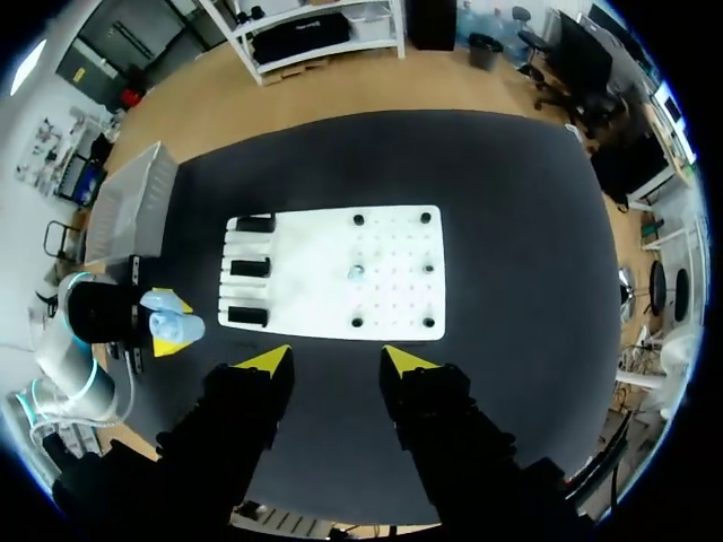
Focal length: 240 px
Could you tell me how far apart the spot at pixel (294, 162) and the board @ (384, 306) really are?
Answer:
Roughly 9.6 inches.
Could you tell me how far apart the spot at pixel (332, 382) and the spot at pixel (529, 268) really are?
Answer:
Roughly 11.2 inches.
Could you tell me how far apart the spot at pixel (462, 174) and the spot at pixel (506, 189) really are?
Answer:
Roughly 2.7 inches.
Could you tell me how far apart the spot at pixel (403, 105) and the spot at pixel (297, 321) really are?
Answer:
Roughly 54.3 inches.
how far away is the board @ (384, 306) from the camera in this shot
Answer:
Roughly 10.4 inches.
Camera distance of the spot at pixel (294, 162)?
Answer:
Roughly 13.0 inches.
